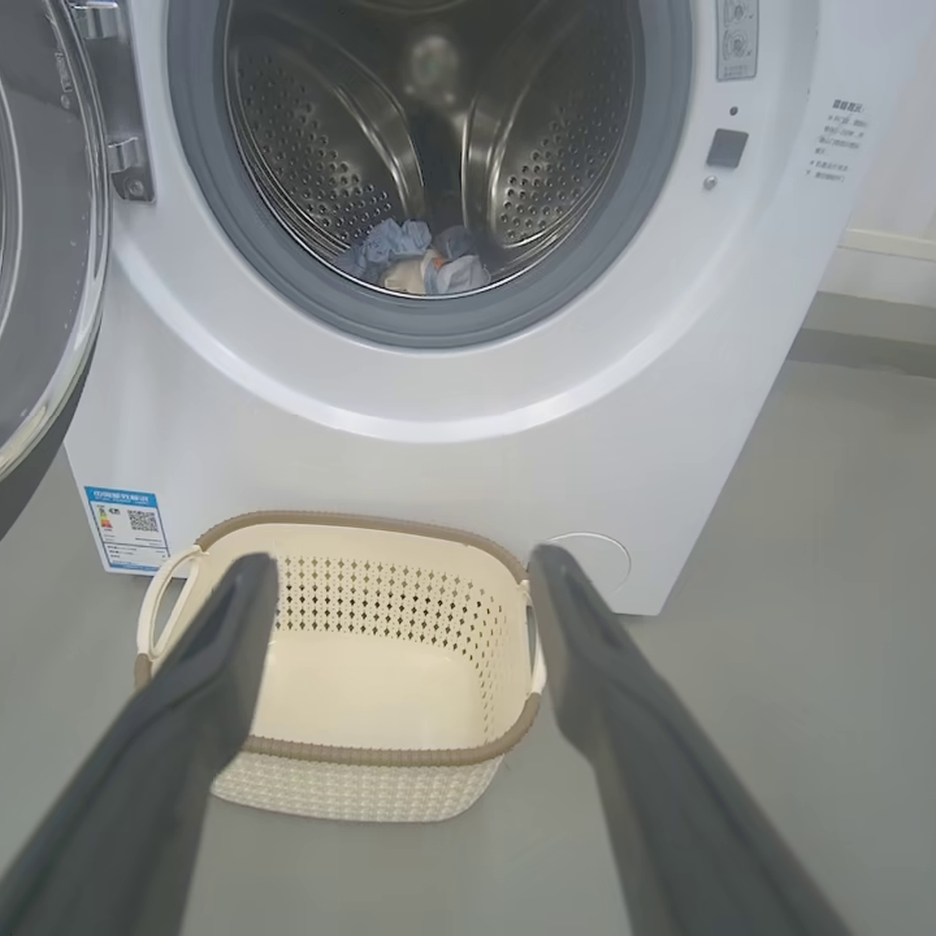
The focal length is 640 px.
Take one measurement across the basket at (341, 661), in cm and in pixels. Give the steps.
Real size: about 22.9 cm
Edge pixels: (323, 816), (358, 518)
Apparent size = sqrt((358 - 323)^2 + (816 - 518)^2) = 300 px
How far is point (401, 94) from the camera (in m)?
0.669
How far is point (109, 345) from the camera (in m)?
0.476
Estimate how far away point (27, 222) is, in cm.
30.0
